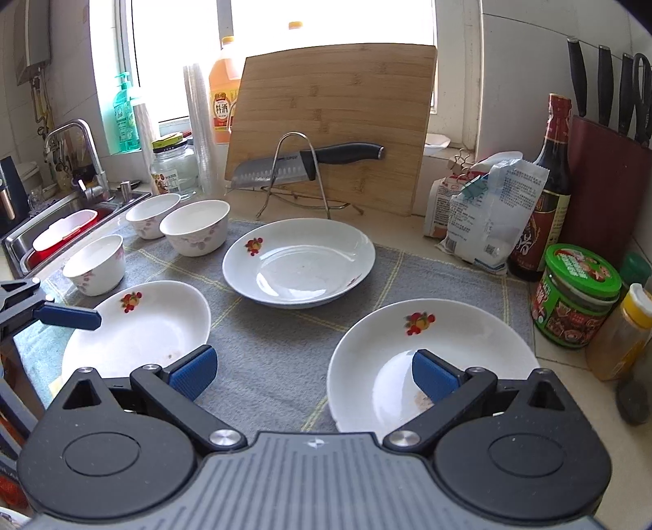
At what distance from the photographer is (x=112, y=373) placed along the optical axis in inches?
10.11

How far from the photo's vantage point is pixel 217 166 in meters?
0.571

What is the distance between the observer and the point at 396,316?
0.911 feet

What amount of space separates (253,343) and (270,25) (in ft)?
2.010

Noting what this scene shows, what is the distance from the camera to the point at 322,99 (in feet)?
1.334

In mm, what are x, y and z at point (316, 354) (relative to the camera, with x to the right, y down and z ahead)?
(2, 71, 281)

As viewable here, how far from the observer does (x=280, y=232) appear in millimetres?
425

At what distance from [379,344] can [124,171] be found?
3.256ft

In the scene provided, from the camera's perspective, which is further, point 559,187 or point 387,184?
point 387,184

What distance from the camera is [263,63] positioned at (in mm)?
446

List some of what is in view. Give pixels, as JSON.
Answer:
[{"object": "sink", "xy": [69, 224]}]

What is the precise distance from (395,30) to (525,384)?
664mm

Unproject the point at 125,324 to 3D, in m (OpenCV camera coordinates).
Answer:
(-0.229, 0.055, 0.314)

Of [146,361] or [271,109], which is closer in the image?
[146,361]

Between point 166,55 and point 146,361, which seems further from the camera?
point 166,55

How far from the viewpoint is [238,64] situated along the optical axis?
0.504 metres

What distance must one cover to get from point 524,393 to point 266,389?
0.724 feet

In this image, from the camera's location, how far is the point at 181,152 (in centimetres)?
59.1
